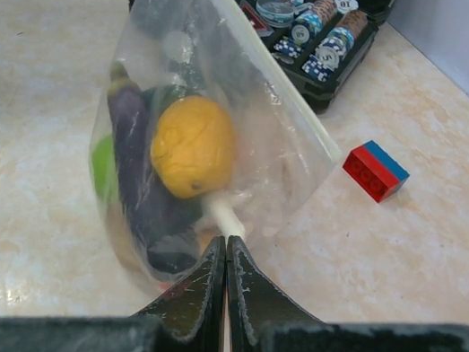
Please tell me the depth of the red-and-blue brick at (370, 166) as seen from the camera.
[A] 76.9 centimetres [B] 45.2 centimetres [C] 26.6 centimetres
B
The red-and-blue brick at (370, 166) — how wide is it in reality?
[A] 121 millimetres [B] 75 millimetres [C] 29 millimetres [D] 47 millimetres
D
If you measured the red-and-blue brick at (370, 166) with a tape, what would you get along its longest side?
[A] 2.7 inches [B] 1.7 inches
A
